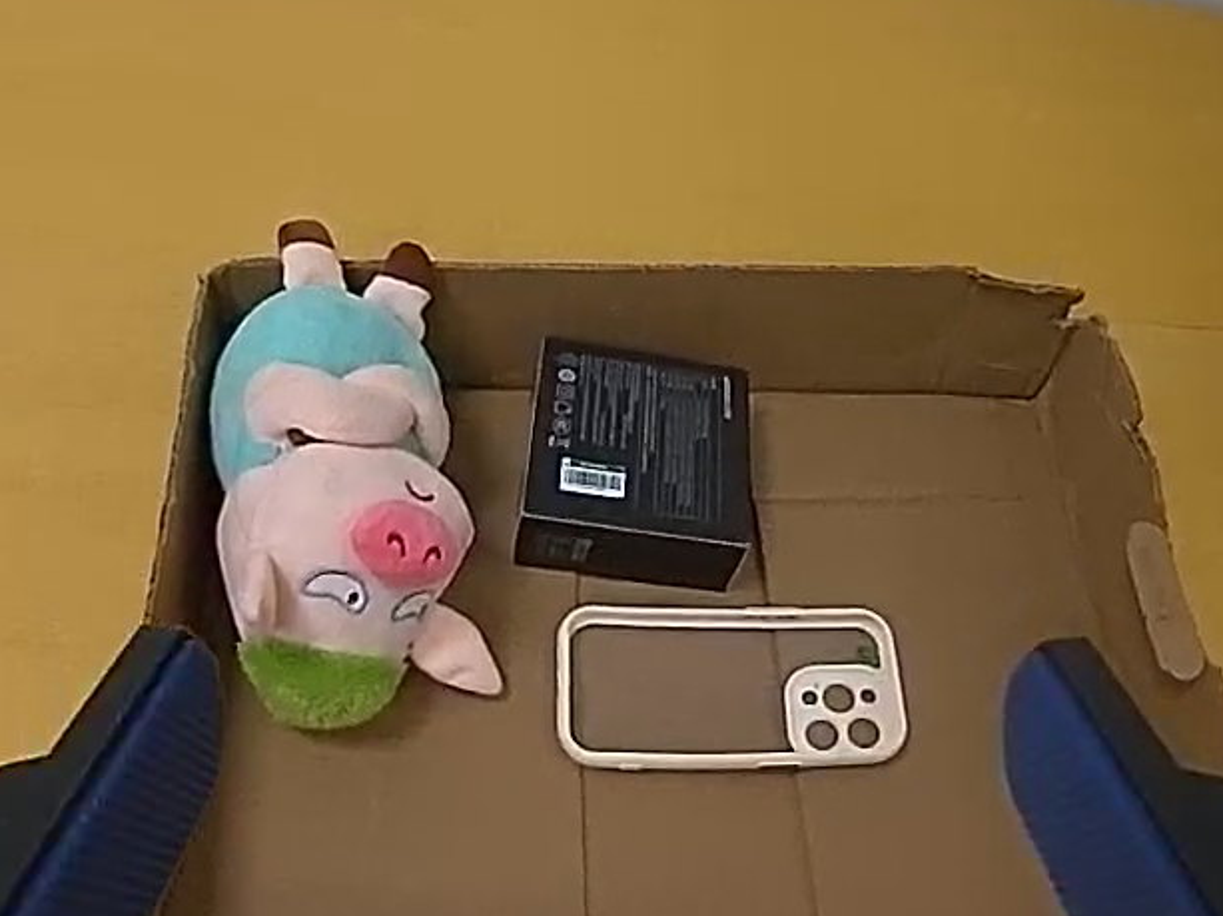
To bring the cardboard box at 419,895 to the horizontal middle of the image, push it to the right.
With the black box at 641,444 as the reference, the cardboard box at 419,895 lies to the left in the picture.
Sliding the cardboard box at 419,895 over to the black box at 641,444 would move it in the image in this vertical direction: up.
